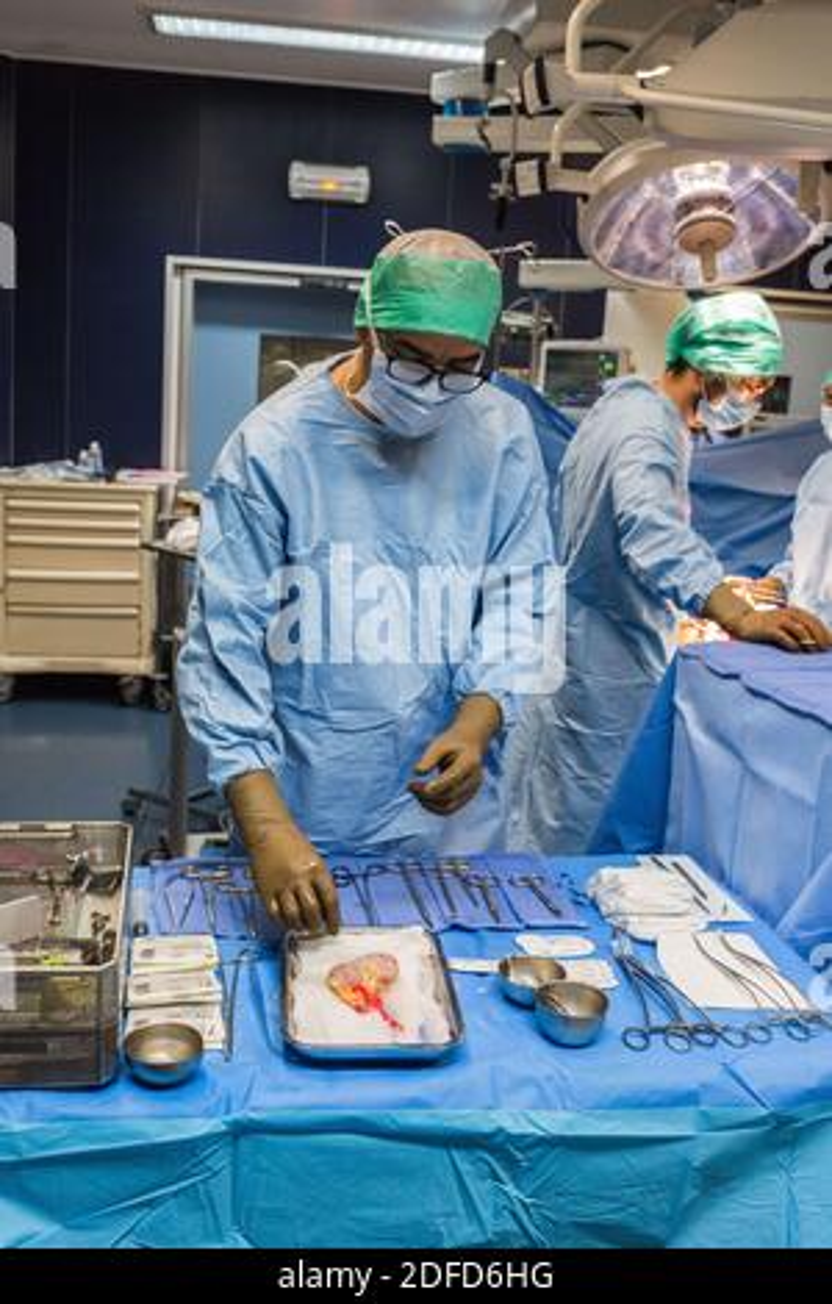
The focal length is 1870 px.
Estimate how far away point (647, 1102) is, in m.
2.096
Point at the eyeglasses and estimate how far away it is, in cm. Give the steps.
Position in the image: (439, 373)
Opposite edges: (389, 367), (483, 381)
Size in the image = sqrt((483 - 389)^2 + (381 - 367)^2) = 95 px
Physical size ≈ 13.3 cm
Depth = focal length * physical size / size in the image = 1870 * 13.3 / 95 = 261.8 cm
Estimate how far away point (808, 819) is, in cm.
249.2
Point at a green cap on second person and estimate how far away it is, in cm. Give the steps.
Position in the image: (728, 337)
Opposite edges: (669, 334), (780, 339)
Size in the image = sqrt((780 - 669)^2 + (339 - 334)^2) = 111 px
Physical size ≈ 21.5 cm
Depth = focal length * physical size / size in the image = 1870 * 21.5 / 111 = 362.2 cm
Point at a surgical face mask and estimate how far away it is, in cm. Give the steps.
Position in the image: (403, 400)
Opposite edges: (364, 384), (442, 420)
Size in the image = sqrt((442 - 364)^2 + (420 - 384)^2) = 86 px
Physical size ≈ 12.0 cm
Depth = focal length * physical size / size in the image = 1870 * 12.0 / 86 = 260.9 cm
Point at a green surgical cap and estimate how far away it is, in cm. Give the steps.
Position in the image: (431, 295)
Opposite edges: (361, 292), (500, 301)
Size in the image = sqrt((500 - 361)^2 + (301 - 292)^2) = 139 px
Physical size ≈ 18.9 cm
Depth = focal length * physical size / size in the image = 1870 * 18.9 / 139 = 254.3 cm
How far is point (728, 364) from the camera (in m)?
3.639
